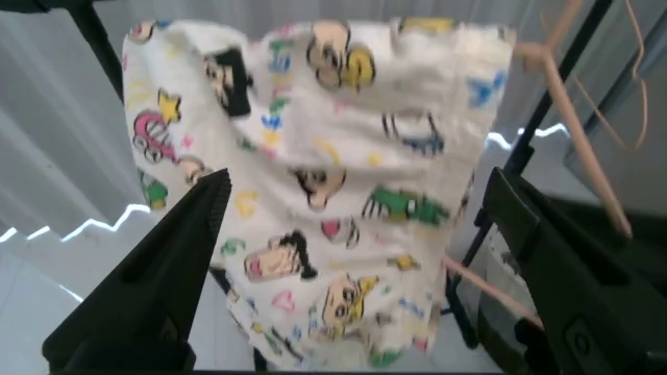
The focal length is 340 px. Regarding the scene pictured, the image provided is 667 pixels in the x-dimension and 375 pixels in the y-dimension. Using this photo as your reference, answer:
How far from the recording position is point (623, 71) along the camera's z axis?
1.379m

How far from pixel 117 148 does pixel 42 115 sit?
10.05 inches

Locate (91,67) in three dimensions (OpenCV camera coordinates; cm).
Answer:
(-76.2, -40.3, 107.3)

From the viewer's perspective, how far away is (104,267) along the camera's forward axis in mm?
1349

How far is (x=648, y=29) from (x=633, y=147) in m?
0.457

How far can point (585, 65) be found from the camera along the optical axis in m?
1.305

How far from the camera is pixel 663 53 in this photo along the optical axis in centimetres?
129.1

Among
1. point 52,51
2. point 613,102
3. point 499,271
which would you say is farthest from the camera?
point 613,102

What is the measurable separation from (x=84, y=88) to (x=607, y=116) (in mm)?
2081

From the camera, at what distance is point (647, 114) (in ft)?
4.418

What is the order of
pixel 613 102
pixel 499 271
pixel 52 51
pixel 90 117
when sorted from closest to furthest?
pixel 499 271 → pixel 52 51 → pixel 90 117 → pixel 613 102

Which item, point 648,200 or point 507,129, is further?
point 507,129

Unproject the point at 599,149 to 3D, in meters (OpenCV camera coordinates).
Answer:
(1.227, -0.199, 1.526)

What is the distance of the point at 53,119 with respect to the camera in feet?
3.862

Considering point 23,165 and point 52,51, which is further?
point 23,165

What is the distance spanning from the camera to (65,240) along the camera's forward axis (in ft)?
4.667

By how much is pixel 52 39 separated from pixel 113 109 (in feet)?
0.894

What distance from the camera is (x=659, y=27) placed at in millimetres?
1286

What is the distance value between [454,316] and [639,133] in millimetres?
1081

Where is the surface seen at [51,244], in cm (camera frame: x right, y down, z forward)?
(-116.3, 21.4, 141.1)

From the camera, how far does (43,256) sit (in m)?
1.378

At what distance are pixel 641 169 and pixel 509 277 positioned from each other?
106.2 centimetres

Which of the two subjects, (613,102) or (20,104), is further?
(613,102)
